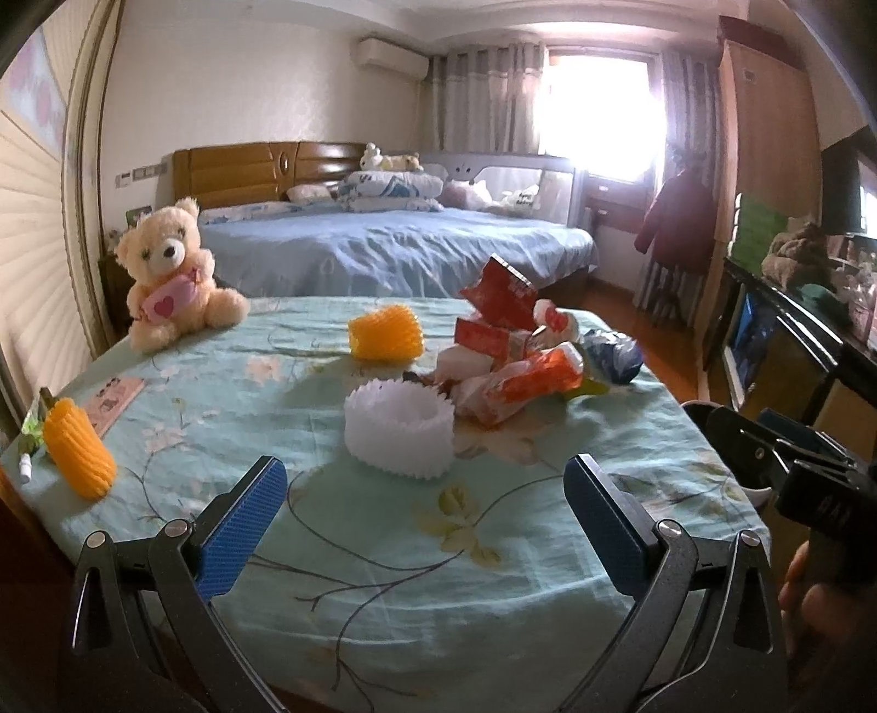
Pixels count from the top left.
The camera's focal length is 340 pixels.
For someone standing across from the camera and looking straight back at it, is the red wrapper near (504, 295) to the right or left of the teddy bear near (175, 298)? left
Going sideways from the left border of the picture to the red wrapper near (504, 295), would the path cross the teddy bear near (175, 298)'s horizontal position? yes
